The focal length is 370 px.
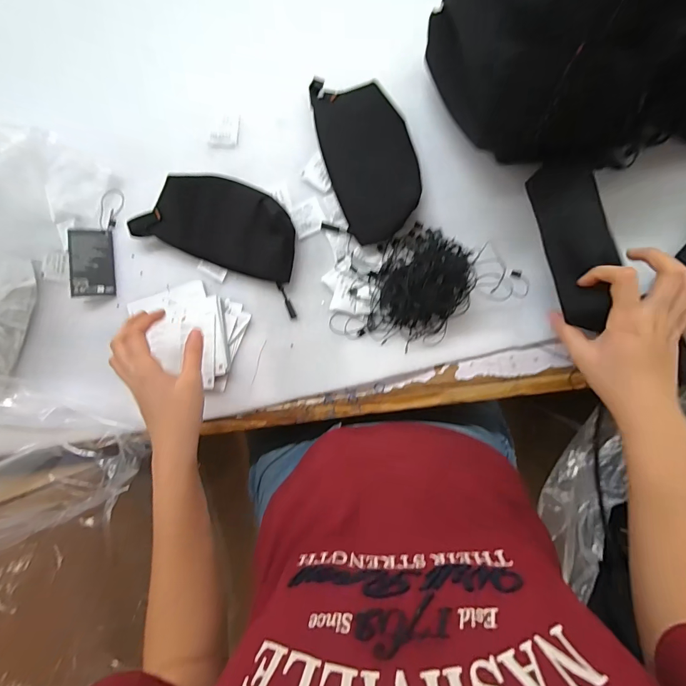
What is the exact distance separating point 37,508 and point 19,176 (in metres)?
0.426

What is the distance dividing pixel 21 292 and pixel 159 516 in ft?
1.211

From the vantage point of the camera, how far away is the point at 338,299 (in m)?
0.438

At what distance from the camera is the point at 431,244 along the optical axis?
0.426 metres

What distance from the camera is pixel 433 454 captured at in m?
0.379

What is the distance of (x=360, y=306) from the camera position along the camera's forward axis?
0.431 meters

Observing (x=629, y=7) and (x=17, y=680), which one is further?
(x=17, y=680)

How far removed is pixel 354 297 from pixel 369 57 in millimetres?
325

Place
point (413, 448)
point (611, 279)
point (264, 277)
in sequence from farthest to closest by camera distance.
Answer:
point (264, 277)
point (413, 448)
point (611, 279)

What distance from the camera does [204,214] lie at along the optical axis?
1.502ft

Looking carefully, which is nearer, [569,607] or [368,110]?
[569,607]

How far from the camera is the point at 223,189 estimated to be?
17.49 inches

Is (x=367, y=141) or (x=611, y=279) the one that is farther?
(x=367, y=141)

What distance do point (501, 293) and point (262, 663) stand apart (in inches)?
15.01

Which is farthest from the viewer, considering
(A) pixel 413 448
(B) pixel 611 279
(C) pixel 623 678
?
(A) pixel 413 448

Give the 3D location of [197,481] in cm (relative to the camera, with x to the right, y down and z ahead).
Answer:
(-14.5, 13.7, 37.2)

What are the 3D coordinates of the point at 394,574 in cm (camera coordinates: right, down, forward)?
(3.6, 16.3, 26.7)

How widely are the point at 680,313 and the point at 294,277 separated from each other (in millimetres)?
377

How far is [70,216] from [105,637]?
1.661 feet

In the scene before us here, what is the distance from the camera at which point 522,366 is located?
0.418 meters

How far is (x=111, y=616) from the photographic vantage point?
15.78 inches

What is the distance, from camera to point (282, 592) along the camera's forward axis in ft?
0.846

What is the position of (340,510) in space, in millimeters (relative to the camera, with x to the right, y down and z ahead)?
(-3, 147, 330)
